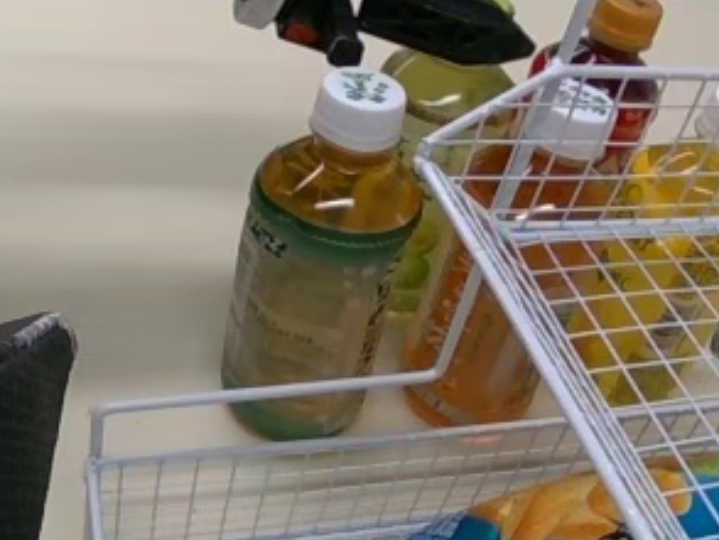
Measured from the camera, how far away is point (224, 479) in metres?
0.360

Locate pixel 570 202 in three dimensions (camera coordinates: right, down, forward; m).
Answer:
(0.071, -0.023, 0.326)

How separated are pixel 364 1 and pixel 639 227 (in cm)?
13.2

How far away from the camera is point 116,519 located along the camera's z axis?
1.095ft

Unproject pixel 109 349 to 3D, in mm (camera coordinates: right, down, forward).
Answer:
(-104, 33, 395)

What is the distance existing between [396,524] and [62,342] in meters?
0.280

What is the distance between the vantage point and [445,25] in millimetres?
356

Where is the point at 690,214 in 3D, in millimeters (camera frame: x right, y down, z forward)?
(118, -20, 343)

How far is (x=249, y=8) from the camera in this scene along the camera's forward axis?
34.1 cm

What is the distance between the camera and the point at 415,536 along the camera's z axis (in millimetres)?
330

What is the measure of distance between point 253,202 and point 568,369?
151 millimetres

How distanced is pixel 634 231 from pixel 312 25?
0.470 ft

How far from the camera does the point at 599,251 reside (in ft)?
1.139

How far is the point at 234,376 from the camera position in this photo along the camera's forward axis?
0.373m

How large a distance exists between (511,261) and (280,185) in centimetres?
10.0

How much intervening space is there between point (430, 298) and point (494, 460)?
0.071 metres

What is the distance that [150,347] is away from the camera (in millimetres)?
400

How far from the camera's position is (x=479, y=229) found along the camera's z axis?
0.239 metres
